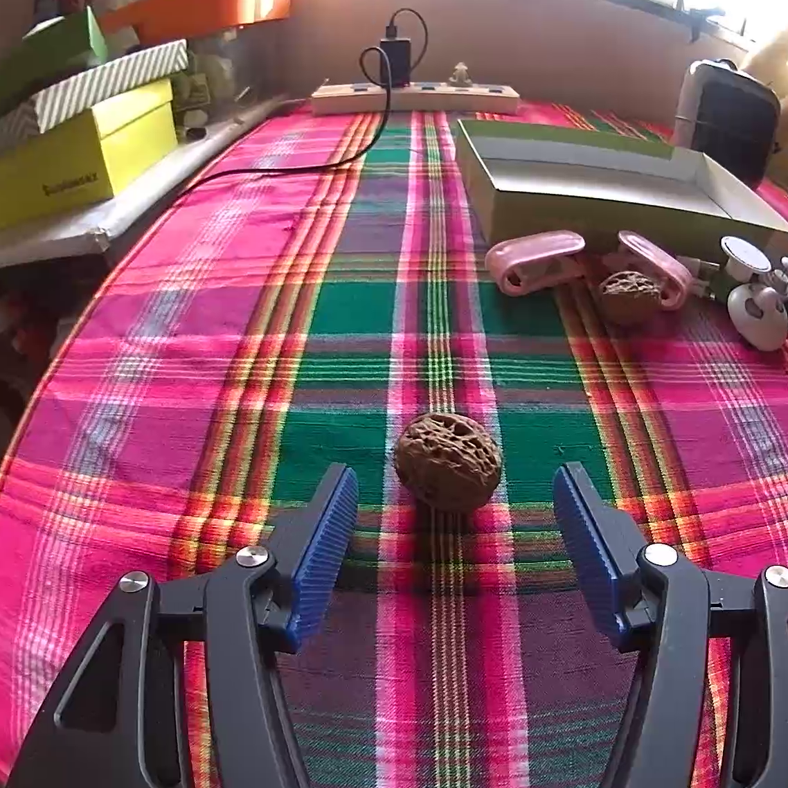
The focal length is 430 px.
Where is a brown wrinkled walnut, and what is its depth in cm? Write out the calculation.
Pixel: (448, 460)
Edge pixels: (402, 432), (495, 491)
Size in pixels = sqrt((495 - 402)^2 + (491 - 432)^2) = 110 px
Real size: about 3.0 cm
Depth = focal length * real size / size in pixels = 430 * 3.0 / 110 = 11.7 cm
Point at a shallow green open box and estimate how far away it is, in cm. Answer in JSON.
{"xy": [600, 183], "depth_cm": 30.3}
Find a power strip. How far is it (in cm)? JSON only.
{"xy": [415, 97], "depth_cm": 43.3}
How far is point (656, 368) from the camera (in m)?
0.171
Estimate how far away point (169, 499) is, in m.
0.116
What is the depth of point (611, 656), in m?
0.093
